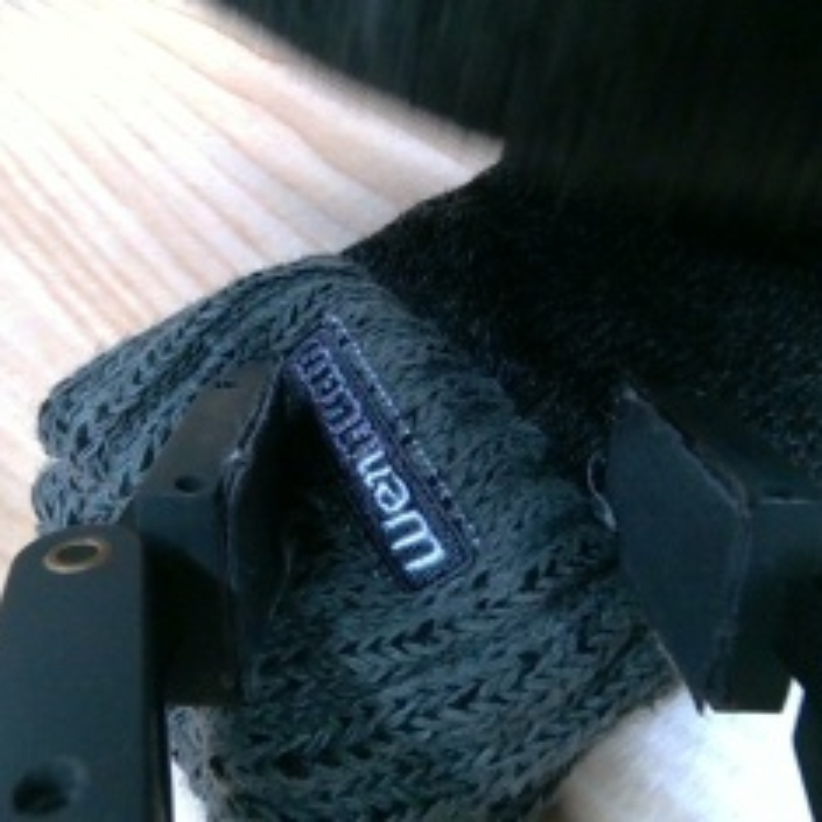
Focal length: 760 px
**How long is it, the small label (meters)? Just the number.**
0.037

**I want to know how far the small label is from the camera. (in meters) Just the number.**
0.092

